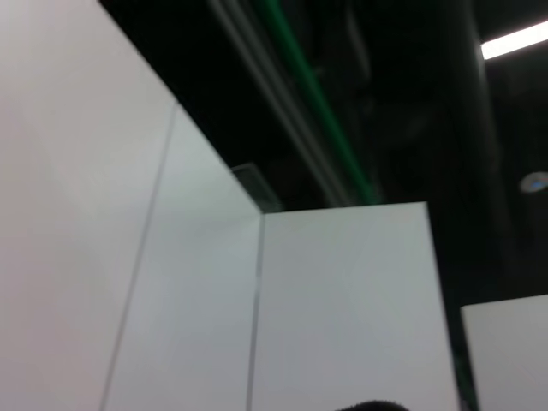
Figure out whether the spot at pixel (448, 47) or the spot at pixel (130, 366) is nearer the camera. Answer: The spot at pixel (130, 366).
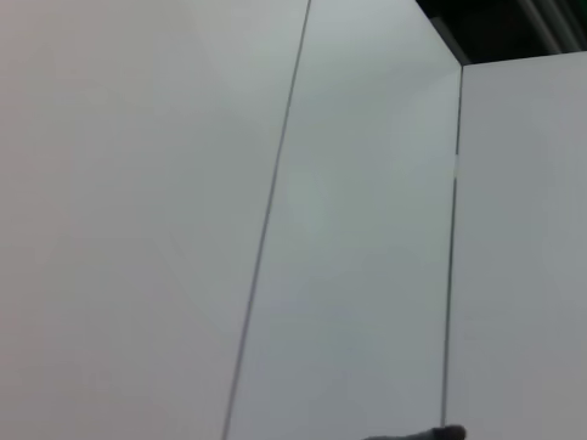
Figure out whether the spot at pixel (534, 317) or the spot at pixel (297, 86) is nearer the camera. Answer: The spot at pixel (297, 86).
